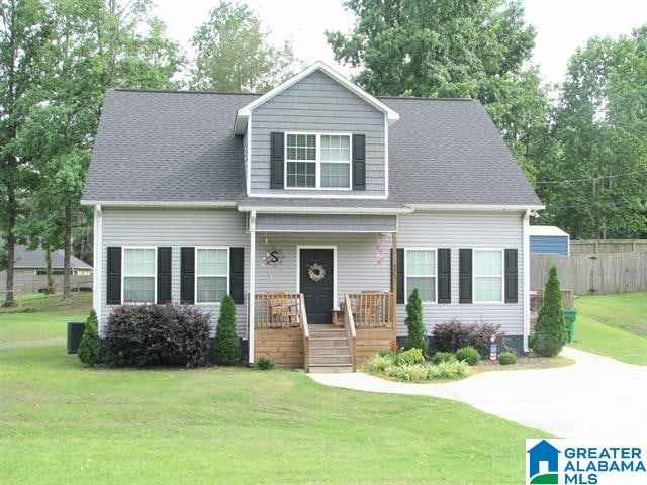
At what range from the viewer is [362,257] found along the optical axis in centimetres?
1862

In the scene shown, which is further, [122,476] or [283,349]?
[283,349]

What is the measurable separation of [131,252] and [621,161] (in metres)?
33.3

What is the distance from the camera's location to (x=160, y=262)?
17.7 metres

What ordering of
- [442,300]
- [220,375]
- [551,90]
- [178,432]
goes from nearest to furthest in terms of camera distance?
[178,432] → [220,375] → [442,300] → [551,90]

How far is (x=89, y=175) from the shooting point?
59.1ft

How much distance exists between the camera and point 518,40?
37.9 m

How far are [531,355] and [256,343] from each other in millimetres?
6922

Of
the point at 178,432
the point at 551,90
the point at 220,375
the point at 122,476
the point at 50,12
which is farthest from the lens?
the point at 551,90

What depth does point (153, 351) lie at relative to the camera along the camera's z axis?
1669 centimetres

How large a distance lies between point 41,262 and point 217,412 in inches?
2333

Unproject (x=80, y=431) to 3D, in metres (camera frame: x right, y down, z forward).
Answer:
(-3.23, 2.52, 10.06)

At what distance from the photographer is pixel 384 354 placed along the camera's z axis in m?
17.0

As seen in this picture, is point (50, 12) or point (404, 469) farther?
point (50, 12)

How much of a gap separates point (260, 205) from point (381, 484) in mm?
10323

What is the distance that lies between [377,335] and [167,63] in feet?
85.0

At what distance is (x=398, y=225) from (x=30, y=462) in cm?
1189

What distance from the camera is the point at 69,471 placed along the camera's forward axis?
785 centimetres

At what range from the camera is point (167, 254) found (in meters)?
17.8

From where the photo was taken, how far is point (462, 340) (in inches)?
708

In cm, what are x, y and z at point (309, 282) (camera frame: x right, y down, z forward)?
(-33, 97, 1844)

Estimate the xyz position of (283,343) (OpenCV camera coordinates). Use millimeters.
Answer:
(-910, 2293, 17266)

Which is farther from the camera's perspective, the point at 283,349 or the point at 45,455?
the point at 283,349
